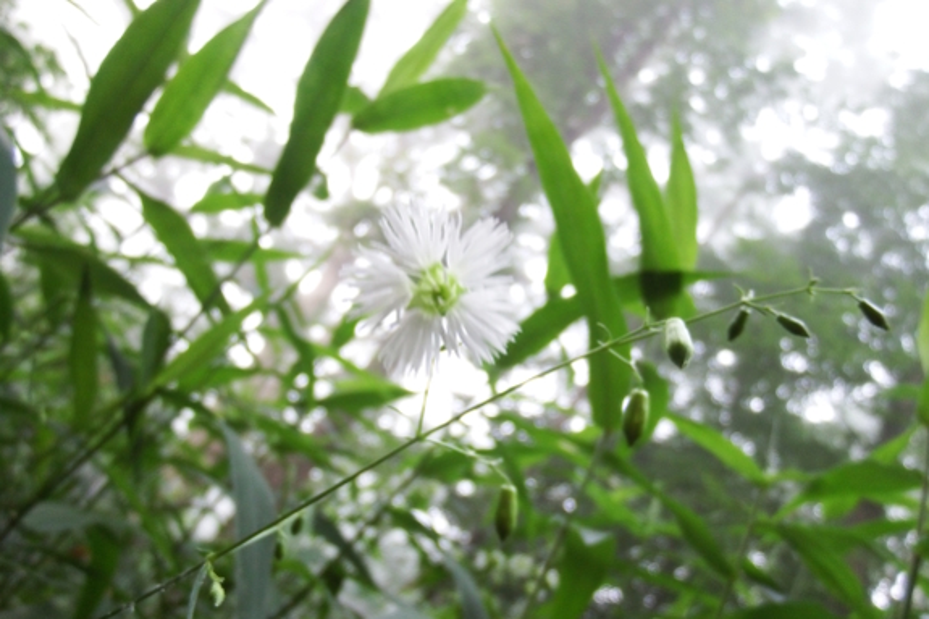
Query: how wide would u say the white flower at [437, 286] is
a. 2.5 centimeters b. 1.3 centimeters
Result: a
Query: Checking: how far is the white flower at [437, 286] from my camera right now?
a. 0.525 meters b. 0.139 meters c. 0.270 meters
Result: b
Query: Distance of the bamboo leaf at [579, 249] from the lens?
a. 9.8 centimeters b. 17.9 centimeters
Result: b
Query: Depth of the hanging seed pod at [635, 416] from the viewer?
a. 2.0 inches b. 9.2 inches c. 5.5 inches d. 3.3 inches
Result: c
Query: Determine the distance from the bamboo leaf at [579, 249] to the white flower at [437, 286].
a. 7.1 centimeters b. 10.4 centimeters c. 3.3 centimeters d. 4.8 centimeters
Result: d
